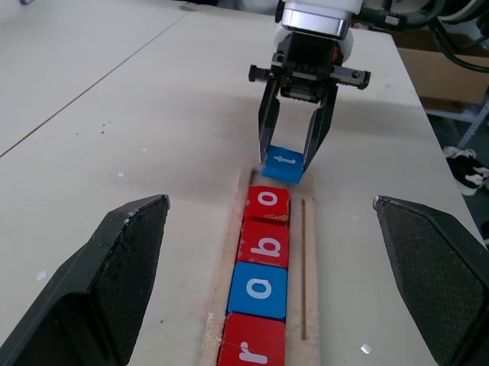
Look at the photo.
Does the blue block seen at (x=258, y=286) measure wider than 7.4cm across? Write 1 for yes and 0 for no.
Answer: 0
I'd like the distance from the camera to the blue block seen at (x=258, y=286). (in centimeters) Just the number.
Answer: 17.2
